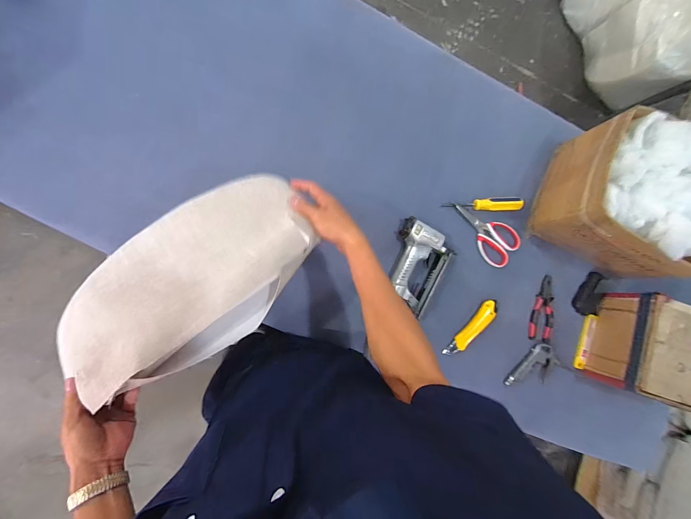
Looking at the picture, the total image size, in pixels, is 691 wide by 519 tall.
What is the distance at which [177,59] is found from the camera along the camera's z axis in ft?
2.42

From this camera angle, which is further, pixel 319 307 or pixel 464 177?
pixel 464 177

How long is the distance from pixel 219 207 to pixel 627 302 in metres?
0.87

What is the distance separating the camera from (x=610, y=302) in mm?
721

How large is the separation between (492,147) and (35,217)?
98.3cm

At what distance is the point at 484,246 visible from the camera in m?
0.72

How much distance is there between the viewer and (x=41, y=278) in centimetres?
123.7

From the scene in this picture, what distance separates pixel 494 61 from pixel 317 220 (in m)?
1.78

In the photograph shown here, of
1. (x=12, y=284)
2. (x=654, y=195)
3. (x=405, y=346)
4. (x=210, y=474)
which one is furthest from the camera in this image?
(x=12, y=284)

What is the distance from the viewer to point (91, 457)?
16.21 inches

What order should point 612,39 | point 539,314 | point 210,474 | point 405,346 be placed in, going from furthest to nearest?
point 612,39 → point 539,314 → point 405,346 → point 210,474

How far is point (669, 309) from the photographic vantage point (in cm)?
64.8

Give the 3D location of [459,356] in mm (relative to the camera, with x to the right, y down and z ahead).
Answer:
(263, 223, 711)

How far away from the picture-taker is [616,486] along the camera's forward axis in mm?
1227

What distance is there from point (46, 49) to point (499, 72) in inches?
74.45

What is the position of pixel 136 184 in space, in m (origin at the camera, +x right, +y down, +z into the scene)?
(-0.464, -0.168, 0.687)

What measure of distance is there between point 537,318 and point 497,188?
326mm

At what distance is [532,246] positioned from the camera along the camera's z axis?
72.6 centimetres

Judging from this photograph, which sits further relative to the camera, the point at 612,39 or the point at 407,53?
the point at 612,39

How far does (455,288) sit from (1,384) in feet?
6.00

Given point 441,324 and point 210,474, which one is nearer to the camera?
point 210,474

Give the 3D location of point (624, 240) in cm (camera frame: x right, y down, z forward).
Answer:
(53.7, -3.6, 59.4)

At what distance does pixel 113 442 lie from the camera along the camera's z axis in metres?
0.43
